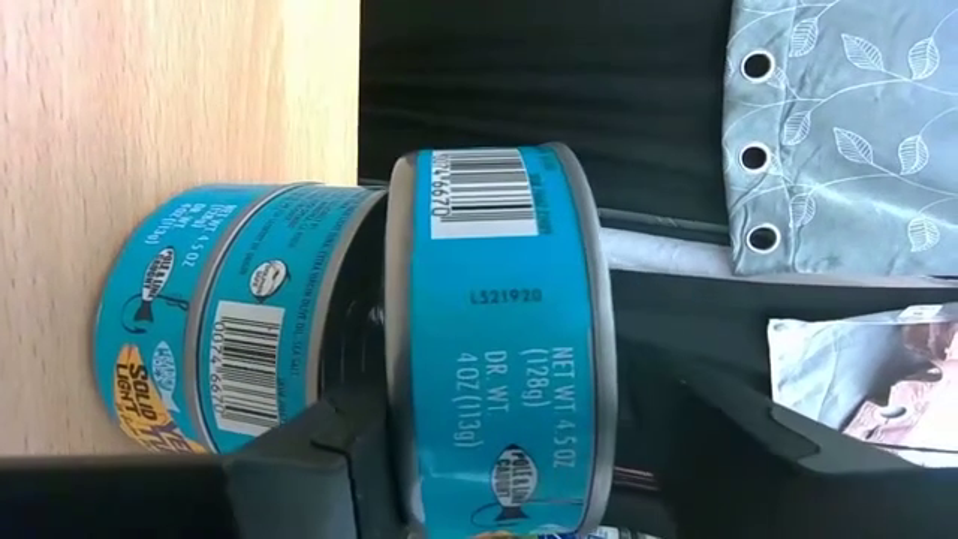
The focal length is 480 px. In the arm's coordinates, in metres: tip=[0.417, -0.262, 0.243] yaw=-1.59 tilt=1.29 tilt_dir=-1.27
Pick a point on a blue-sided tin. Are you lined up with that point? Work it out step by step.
Blue-sided tin: pixel (500, 334)
Spot straight below the gripper: (190, 330)
Offset right in the image ≈ -0.028 m, after correcting for the viewing angle (in raw pixels, the point is right of the landing spot)
Offset up in the image ≈ 0.009 m
Image right, in the arm's axes = (cos(yaw), sin(yaw)) = (cos(-1.59), sin(-1.59)) = (-0.019, -1.000)
Image up, in the arm's axes = (-sin(yaw), cos(yaw)) = (1.000, -0.019)
Move = offset right * image right + offset up * image up = -0.028 * (-0.019, -1.000) + 0.009 * (1.000, -0.019) = (0.010, 0.028) m
Goal = tip + move = (0.417, -0.262) + (0.010, 0.028) = (0.427, -0.234) m
Length of the move = sqrt(0.010^2 + 0.028^2) = 0.030 m
Lined up (within 0.02 m)? 0.030 >= 0.02, so no
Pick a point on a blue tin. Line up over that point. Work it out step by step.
Blue tin: pixel (151, 292)
Spot straight below the gripper: (190, 330)
Offset right in the image ≈ -0.025 m
Offset up in the image ≈ 0.014 m
Image right, in the arm's axes = (cos(yaw), sin(yaw)) = (cos(-1.59), sin(-1.59)) = (-0.019, -1.000)
Image up, in the arm's axes = (-sin(yaw), cos(yaw)) = (1.000, -0.019)
Move = offset right * image right + offset up * image up = -0.025 * (-0.019, -1.000) + 0.014 * (1.000, -0.019) = (0.014, 0.025) m
Goal = tip + move = (0.417, -0.262) + (0.014, 0.025) = (0.431, -0.237) m
Length of the move = sqrt(0.014^2 + 0.025^2) = 0.029 m
Lined up before moving (within 0.02 m)? 0.029 >= 0.02, so no
